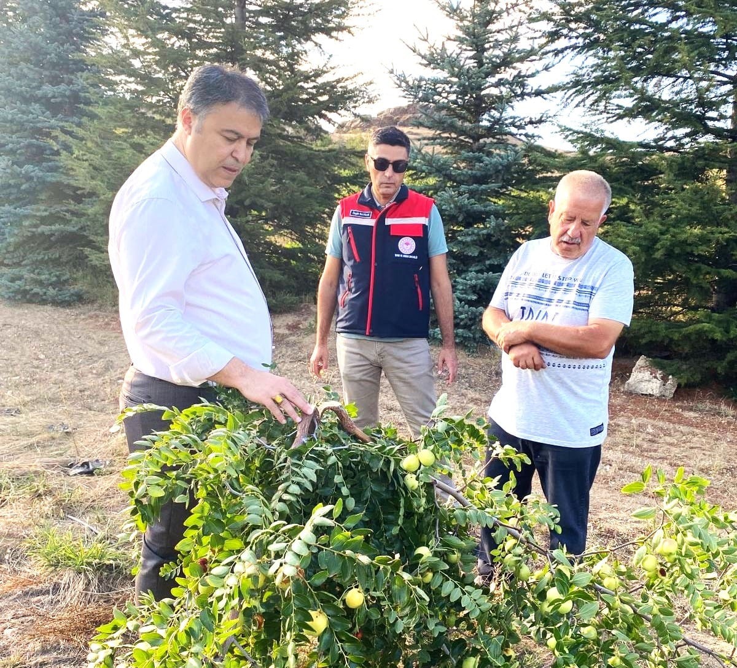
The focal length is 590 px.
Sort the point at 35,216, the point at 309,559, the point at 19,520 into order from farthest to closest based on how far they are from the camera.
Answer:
the point at 35,216, the point at 19,520, the point at 309,559

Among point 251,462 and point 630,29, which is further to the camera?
point 630,29

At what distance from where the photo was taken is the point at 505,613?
142 cm

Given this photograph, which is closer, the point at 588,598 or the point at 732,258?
the point at 588,598

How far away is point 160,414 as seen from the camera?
196 cm

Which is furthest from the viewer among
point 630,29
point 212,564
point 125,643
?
point 630,29

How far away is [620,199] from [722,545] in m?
6.82

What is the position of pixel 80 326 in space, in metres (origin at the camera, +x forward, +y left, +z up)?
(9.87, 4.83, 0.13)

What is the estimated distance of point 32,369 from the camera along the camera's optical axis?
7445 millimetres

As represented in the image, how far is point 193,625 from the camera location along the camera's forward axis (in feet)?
3.61

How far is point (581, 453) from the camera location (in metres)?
2.56

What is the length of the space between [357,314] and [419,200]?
2.61ft

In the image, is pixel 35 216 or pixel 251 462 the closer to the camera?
pixel 251 462

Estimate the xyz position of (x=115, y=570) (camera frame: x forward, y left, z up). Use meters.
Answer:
(2.98, 1.29, -1.20)

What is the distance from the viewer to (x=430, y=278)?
12.5 ft

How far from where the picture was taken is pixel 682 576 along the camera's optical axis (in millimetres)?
1275

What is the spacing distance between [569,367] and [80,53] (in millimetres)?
13048

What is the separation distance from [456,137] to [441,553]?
837cm

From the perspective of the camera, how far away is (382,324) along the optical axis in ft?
11.7

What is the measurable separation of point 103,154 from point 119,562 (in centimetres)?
930

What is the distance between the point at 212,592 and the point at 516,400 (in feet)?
6.01

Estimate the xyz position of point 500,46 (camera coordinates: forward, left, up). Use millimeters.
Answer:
(8336, -1869, 4078)

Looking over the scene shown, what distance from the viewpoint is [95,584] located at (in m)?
2.85
